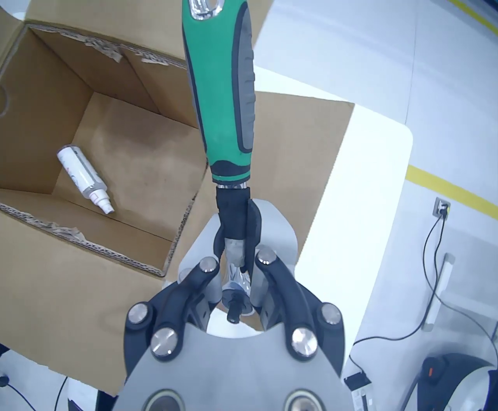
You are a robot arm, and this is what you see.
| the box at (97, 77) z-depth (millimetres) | 287 |
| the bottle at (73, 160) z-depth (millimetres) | 310 |
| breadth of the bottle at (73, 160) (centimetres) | 3.7 |
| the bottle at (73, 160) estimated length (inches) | 5.6 |
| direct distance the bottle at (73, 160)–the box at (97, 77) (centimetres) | 14.6 |
